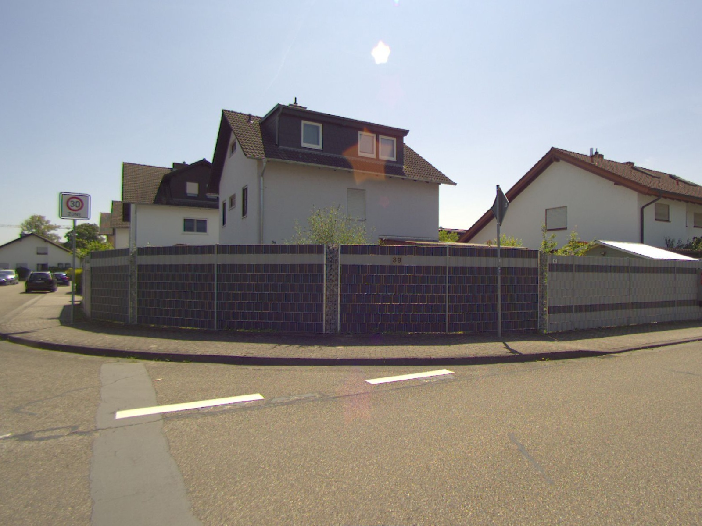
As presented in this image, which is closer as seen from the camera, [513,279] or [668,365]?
[668,365]

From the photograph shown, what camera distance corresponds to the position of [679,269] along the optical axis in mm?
13231

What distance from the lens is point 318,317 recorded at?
367 inches

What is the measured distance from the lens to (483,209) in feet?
94.5

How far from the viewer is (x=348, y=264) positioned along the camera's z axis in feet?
30.4

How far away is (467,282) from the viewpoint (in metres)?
9.53

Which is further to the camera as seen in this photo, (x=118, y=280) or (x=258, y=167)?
(x=258, y=167)

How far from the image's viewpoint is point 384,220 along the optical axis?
65.5ft

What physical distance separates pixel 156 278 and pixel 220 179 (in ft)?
45.1

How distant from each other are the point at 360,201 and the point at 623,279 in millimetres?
11020

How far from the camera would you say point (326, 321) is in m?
9.21

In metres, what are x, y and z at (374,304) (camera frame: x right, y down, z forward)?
(0.51, 0.86, 9.22)

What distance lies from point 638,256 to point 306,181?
12.3 meters

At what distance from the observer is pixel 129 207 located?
37.3 meters

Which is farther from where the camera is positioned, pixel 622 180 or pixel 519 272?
pixel 622 180

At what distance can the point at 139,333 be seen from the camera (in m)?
9.18

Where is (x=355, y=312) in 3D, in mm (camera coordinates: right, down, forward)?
(95, 1012, 9214)

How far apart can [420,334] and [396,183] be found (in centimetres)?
1245

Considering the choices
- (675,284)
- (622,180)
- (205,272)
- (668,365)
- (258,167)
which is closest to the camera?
(668,365)

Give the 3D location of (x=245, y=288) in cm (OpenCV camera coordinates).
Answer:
(-228, 54, 954)

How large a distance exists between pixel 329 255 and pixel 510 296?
4.31 m

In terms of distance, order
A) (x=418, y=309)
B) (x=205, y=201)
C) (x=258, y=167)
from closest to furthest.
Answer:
(x=418, y=309)
(x=258, y=167)
(x=205, y=201)

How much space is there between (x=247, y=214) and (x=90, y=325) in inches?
329
